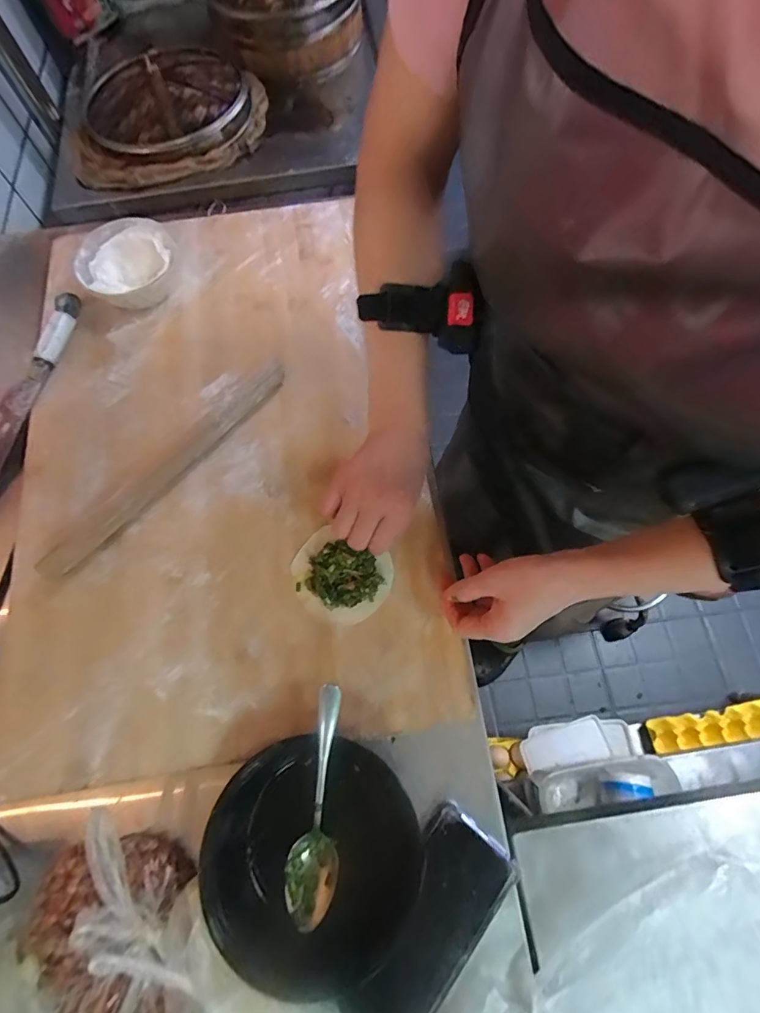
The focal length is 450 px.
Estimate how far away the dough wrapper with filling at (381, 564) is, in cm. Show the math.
Opposite edges: (293, 559), (385, 599)
True size across the view ≈ 9.8 cm
Size in the image = √((385 - 293)² + (599 - 559)²) = 100 px
Distance = focal length × true size / size in the image = 450 × 9.8 / 100 = 44.1 cm
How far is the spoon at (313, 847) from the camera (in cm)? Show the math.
Opposite edges: (320, 691), (318, 925)
True size across the view ≈ 19.5 cm
Size in the image = √((320 - 318)² + (925 - 691)²) = 234 px
Distance = focal length × true size / size in the image = 450 × 19.5 / 234 = 37.5 cm
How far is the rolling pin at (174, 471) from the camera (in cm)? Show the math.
Opposite edges: (43, 576), (282, 368)
True size across the view ≈ 33.8 cm
Size in the image = √((282 - 43)² + (576 - 368)²) = 317 px
Distance = focal length × true size / size in the image = 450 × 33.8 / 317 = 48.0 cm
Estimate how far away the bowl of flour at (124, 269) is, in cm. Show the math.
Opposite edges: (73, 263), (174, 263)
True size across the view ≈ 12.4 cm
Size in the image = 174 - 73 = 101 px
Distance = focal length × true size / size in the image = 450 × 12.4 / 101 = 55.2 cm
